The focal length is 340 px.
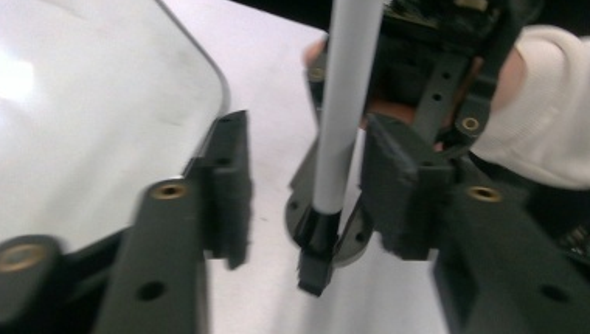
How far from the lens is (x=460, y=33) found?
12.7cm

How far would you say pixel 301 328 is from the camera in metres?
0.21

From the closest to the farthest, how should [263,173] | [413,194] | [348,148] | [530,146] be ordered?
[413,194] < [348,148] < [530,146] < [263,173]

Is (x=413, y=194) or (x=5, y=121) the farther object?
(x=5, y=121)

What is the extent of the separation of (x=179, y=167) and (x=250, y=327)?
0.11 meters

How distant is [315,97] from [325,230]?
5.6cm

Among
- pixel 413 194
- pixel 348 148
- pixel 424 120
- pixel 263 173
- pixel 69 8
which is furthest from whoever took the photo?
pixel 263 173

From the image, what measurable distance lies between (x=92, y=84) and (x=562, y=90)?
0.28 meters

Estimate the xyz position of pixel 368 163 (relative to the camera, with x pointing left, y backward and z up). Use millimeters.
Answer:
(-21, -96, 1)

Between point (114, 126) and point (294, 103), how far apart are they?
0.19 metres

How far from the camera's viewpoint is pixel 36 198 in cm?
15.3

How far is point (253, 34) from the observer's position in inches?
16.04

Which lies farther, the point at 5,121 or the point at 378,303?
the point at 378,303

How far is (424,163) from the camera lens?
0.07 metres

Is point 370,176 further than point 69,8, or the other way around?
point 69,8

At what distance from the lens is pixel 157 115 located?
21.9cm

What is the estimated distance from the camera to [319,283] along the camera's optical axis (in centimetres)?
12.3

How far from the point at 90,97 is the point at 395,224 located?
18.4 cm

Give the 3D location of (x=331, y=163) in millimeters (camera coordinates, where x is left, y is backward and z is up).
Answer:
(-10, -97, 1)

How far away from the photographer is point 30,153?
0.512 ft

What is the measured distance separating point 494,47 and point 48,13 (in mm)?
220

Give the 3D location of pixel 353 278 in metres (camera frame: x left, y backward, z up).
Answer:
(-0.041, -0.237, -0.079)

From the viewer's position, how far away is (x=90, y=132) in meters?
0.18
